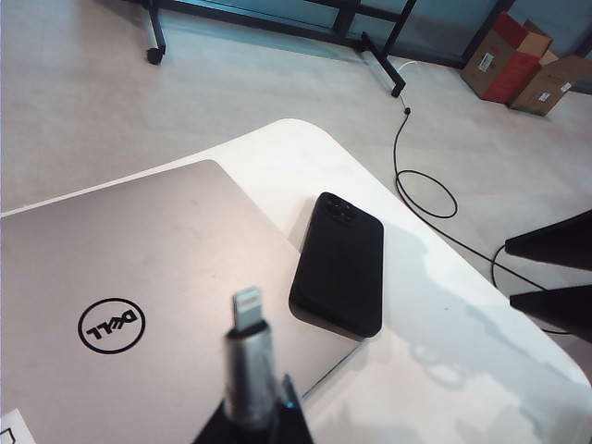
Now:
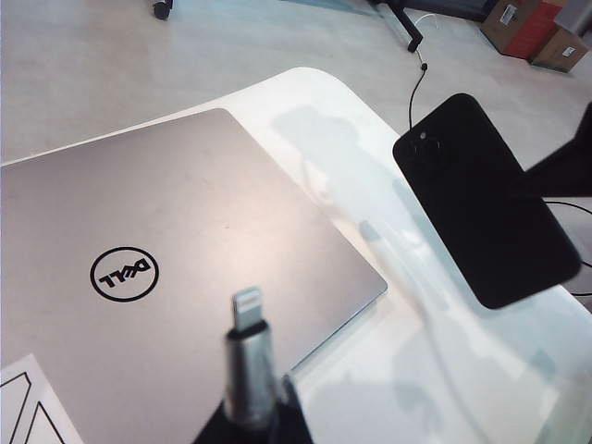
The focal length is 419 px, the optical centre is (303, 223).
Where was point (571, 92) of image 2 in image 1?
[548, 135]
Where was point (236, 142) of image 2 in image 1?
[224, 193]
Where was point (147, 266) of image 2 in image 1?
[134, 317]
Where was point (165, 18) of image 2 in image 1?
[157, 63]
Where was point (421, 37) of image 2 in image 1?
[404, 83]
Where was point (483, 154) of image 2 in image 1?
moved
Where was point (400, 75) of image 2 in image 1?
[385, 118]
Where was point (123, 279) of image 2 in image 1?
[110, 331]
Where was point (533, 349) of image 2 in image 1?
[513, 394]
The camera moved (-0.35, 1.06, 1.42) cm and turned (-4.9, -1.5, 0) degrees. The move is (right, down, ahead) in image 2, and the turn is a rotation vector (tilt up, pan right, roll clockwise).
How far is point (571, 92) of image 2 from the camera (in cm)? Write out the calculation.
Same point in image 1: (548, 135)
Lens distortion: small
Corrected for the turn = (548, 135) rotated by (4.9, 1.5, 0) degrees = (569, 95)
Shift in y = 95 - 92 = 3 px, too small to triangulate
Estimated depth ≈ 261.5 cm
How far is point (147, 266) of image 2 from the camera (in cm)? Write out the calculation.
Same point in image 1: (134, 317)
Lens distortion: small
Corrected for the turn = (134, 317) rotated by (4.9, 1.5, 0) degrees = (149, 279)
Shift in y = 279 - 266 = 13 px
Pixels from centre = 279 - 223 = 56 px
Depth = (focal length · move down - pixels from centre · move ahead) / shift = (419 · 1.06 - 56 · 1.42) / 13 = (444.14 - 79.52) / 13 = 364.62 / 13 = 28.0 cm
